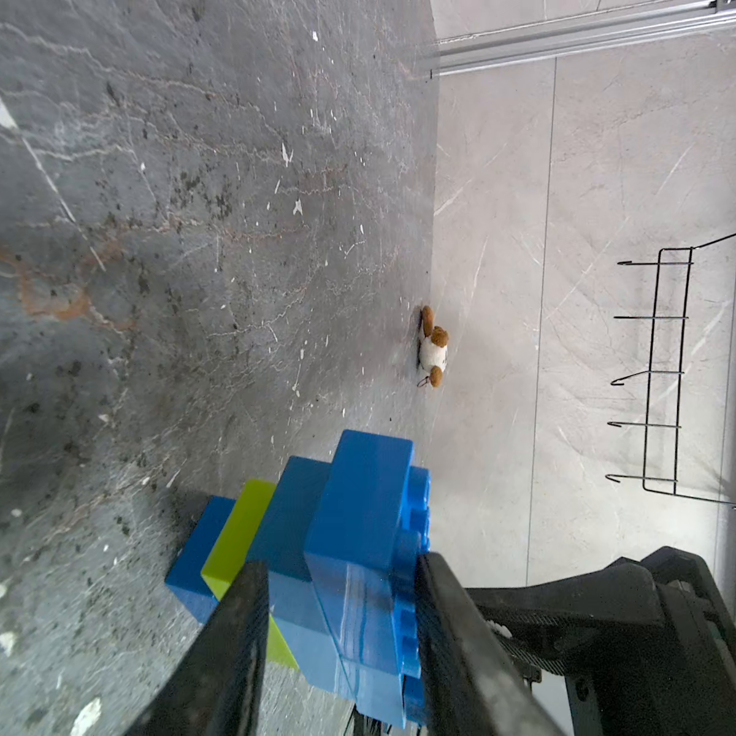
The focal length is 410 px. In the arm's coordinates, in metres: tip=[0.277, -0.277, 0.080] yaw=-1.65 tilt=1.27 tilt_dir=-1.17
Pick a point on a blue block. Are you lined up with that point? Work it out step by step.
Blue block: pixel (185, 581)
Going straight down, the gripper lands at: (341, 585)
Error right in the picture ≈ 0.021 m (measured parallel to the ground, though from here the point appears left of the landing spot)
Error up in the picture ≈ -0.020 m
Picture right, in the arm's axes = (cos(yaw), sin(yaw)) = (cos(-1.65), sin(-1.65)) = (-0.079, -0.997)
Picture up, in the arm's axes = (-sin(yaw), cos(yaw)) = (0.997, -0.079)
Move = error right × picture right + error up × picture up = 0.021 × (-0.079, -0.997) + (-0.020) × (0.997, -0.079) = (-0.022, -0.019) m
Target = tip + move = (0.277, -0.277) + (-0.022, -0.019) = (0.255, -0.296) m
Length of the move = √((-0.022)² + (-0.019)²) = 0.029 m
Lined up (within 0.02 m)? 0.029 ≥ 0.02, so no
